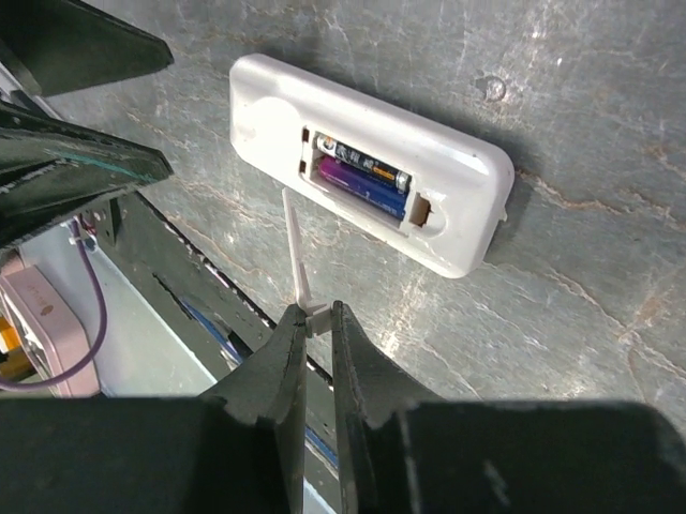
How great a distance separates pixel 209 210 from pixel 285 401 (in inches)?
9.57

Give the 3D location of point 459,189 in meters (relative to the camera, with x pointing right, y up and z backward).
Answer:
(0.037, 0.022, -0.148)

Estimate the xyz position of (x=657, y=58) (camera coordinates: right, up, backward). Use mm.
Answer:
(79, 50, -119)

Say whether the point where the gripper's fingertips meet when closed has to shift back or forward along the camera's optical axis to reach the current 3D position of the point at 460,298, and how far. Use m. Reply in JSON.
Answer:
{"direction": "forward", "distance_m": 0.040}

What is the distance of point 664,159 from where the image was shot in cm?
12.6

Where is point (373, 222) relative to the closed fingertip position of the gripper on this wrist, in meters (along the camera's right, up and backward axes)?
(0.019, 0.031, -0.026)

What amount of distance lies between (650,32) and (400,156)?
0.073 m

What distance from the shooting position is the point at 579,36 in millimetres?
128

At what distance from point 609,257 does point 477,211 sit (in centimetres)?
4.2

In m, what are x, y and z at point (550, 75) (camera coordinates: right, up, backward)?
(0.060, 0.053, -0.136)

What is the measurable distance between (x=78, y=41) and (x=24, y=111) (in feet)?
0.244

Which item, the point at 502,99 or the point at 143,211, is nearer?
the point at 502,99

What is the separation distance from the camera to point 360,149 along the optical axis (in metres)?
0.166

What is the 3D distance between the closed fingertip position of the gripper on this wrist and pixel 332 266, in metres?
0.086

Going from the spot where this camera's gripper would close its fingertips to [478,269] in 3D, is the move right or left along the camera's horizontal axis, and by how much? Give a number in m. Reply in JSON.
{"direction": "right", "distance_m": 0.059}

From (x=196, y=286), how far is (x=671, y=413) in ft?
0.974

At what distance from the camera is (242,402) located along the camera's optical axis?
0.235 ft

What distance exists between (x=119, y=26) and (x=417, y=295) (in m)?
0.182

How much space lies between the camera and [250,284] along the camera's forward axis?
0.979 feet

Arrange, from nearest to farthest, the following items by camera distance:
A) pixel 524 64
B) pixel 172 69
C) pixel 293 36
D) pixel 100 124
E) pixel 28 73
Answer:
pixel 524 64 < pixel 293 36 < pixel 28 73 < pixel 172 69 < pixel 100 124

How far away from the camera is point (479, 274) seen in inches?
7.04

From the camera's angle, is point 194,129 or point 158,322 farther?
point 158,322

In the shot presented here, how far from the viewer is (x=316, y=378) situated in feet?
0.370

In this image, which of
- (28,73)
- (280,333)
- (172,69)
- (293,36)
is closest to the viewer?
(280,333)

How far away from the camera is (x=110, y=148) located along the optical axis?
168 millimetres

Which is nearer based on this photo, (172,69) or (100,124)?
(172,69)

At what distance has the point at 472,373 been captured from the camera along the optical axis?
0.658ft
